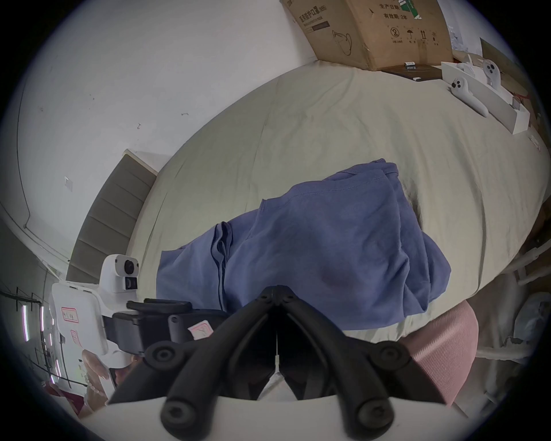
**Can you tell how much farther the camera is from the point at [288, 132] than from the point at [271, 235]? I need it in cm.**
10.4 cm

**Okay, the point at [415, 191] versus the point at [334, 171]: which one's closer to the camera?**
the point at [415, 191]

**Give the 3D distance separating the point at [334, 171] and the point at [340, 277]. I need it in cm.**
14.4 cm

